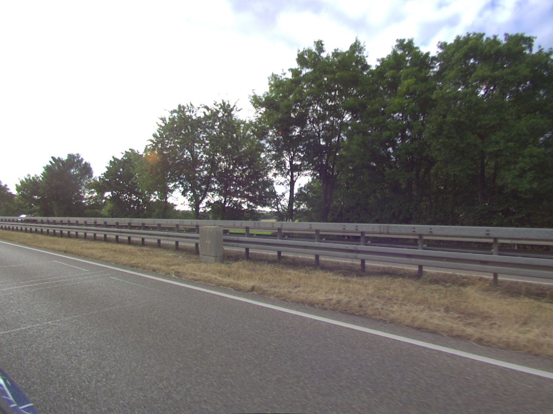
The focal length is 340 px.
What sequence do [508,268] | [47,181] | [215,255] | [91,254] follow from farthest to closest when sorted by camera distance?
[47,181] → [91,254] → [215,255] → [508,268]

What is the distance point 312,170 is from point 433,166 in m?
7.94

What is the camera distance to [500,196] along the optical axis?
1706 centimetres

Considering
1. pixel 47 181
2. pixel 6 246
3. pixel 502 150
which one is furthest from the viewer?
pixel 47 181

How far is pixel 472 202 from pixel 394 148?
4887 mm

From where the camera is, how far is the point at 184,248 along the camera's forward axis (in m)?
14.6

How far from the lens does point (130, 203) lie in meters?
42.1

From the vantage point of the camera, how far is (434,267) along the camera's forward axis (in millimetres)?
6673

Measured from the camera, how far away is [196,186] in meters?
28.5

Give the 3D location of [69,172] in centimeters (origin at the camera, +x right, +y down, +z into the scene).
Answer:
(-3245, -532, 5350)

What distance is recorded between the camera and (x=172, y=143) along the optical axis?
3146cm

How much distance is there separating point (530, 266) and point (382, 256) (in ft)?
8.43

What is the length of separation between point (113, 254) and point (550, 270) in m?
12.0

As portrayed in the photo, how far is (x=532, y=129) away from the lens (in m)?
14.4

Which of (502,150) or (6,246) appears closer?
(502,150)

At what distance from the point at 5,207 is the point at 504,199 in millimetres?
95350

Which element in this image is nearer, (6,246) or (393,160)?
(6,246)

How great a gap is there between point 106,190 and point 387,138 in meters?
37.3

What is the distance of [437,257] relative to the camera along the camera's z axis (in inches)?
268

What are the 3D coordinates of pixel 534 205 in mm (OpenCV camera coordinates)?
(12140, -61, 16425)

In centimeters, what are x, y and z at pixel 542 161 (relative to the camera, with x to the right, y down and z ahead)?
(1068, -177, 1402)

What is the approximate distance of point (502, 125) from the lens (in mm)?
15602
